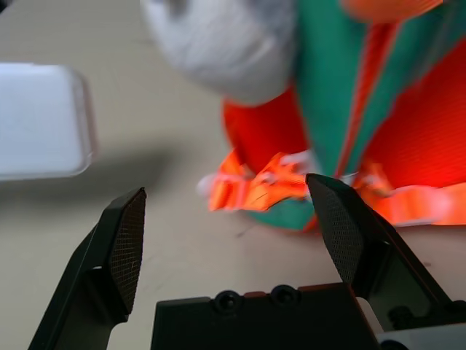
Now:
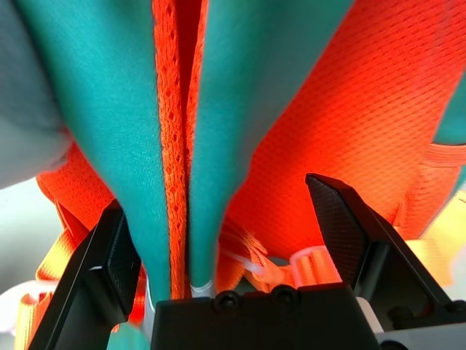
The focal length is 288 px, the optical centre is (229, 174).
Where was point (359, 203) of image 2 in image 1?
on the gripper
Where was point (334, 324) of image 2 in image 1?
on the gripper
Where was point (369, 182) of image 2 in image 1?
out of view
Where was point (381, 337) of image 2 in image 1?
on the gripper
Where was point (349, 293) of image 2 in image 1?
on the gripper
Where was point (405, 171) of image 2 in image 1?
out of view
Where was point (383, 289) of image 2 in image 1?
on the gripper
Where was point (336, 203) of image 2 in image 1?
on the gripper
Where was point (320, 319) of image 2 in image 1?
on the gripper
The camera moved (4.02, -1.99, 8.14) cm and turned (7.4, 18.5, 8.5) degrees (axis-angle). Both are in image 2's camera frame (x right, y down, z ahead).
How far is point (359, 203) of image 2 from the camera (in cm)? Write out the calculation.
Match in image 1: it moves with the camera, so can't triangulate
Depth ~ 10.4 cm
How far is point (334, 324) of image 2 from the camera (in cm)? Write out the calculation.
Match in image 1: it moves with the camera, so can't triangulate
Depth ~ 6.2 cm
